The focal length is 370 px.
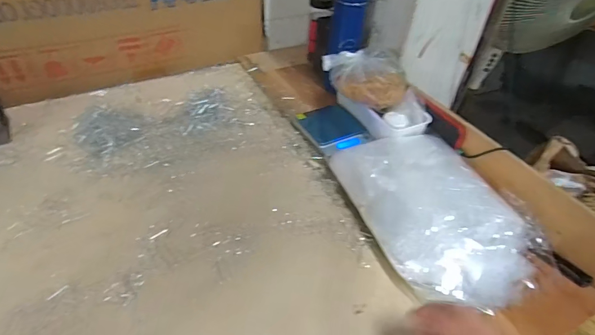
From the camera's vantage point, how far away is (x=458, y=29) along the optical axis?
73.9 centimetres

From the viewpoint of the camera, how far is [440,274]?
17.73 inches

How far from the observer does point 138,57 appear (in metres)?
0.784

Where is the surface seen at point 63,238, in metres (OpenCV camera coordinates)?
(-0.317, 0.096, 0.498)

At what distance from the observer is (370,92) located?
63.6 cm

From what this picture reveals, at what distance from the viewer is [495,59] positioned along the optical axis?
1.145 m

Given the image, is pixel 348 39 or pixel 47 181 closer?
pixel 47 181

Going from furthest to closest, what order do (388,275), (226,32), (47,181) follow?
(226,32) → (47,181) → (388,275)

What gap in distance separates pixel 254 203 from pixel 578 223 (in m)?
0.452

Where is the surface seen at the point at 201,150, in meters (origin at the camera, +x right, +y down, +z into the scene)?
(-0.168, -0.029, 0.647)

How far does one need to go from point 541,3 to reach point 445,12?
33.6cm

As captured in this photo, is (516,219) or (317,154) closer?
(516,219)

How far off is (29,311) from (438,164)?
0.566 m

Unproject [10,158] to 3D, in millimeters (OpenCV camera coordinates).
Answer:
(-468, -15, 601)

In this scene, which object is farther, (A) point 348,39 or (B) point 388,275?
(A) point 348,39

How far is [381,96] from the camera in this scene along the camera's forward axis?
63.1cm

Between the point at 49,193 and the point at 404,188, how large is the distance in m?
0.530

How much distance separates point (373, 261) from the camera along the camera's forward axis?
0.497 m

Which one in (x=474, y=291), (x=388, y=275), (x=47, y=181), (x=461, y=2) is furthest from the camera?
(x=461, y=2)

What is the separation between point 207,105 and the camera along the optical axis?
0.683m

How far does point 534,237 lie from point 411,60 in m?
0.380

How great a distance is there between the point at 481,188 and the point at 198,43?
0.651 m

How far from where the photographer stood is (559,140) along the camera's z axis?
0.961 meters
